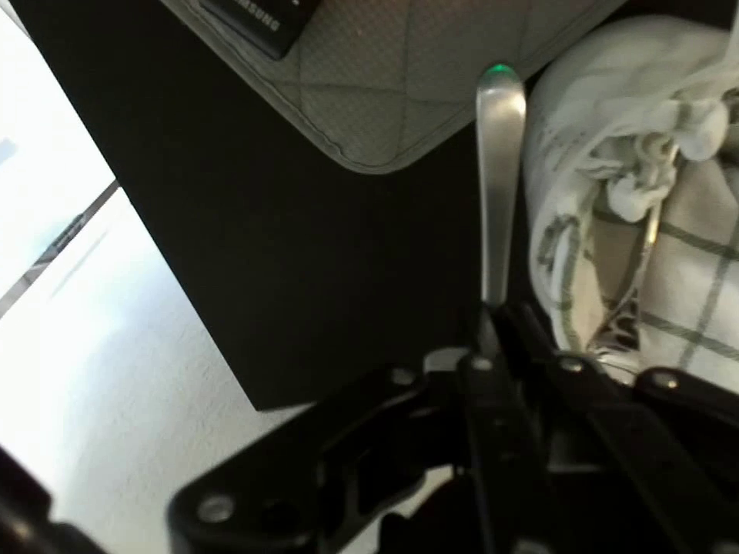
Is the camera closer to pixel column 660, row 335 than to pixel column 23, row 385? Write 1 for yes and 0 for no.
1
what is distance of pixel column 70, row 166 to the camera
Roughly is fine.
Roughly 0.97 metres
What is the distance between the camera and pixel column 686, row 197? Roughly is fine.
Roughly 0.23 metres
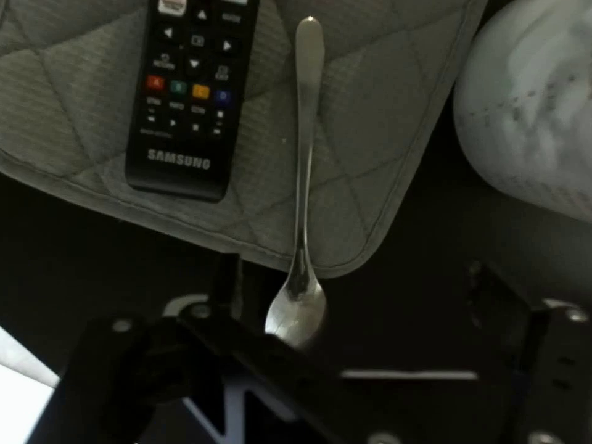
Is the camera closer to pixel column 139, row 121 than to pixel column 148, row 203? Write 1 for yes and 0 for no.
1
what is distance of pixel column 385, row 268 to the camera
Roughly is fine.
Roughly 0.25 metres
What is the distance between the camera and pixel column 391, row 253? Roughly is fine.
Roughly 0.25 metres
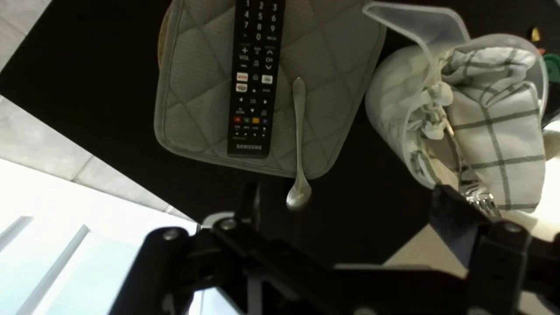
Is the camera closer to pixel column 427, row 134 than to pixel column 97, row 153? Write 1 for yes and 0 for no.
1
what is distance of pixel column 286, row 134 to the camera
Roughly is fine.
Roughly 0.36 metres
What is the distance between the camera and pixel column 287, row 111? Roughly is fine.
Roughly 0.35 metres
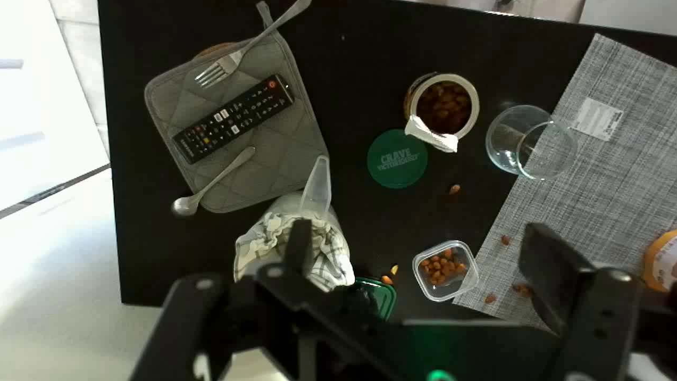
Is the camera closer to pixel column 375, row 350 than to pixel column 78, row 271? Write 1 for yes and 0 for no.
1
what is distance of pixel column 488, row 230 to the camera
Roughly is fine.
Roughly 0.60 metres
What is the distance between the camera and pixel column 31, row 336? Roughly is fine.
Roughly 0.57 metres
